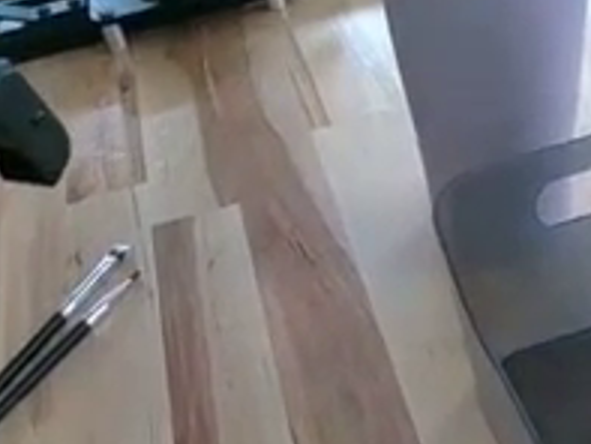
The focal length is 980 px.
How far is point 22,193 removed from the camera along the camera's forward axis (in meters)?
0.53

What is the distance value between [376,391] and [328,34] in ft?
0.97

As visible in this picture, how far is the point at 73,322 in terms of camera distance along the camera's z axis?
0.43 metres

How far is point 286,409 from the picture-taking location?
36.5cm

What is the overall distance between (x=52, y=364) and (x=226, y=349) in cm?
7.6

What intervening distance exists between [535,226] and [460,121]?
0.248 ft

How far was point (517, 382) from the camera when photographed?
0.35m

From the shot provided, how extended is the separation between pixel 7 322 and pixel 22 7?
297 mm

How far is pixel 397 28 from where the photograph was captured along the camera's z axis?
377 millimetres

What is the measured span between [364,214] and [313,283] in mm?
50

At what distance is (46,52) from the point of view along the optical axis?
0.65m

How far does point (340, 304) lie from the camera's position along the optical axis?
40.5 centimetres

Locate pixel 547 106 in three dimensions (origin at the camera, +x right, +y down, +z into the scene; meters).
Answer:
(0.097, -0.044, 0.378)

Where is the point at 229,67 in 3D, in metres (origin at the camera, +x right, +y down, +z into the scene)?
(-0.038, -0.090, 0.589)

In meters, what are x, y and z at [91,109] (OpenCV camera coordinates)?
(-0.119, -0.064, 0.582)

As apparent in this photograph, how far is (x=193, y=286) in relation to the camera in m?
0.43

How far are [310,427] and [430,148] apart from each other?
13.1 centimetres

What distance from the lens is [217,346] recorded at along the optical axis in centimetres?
40.0
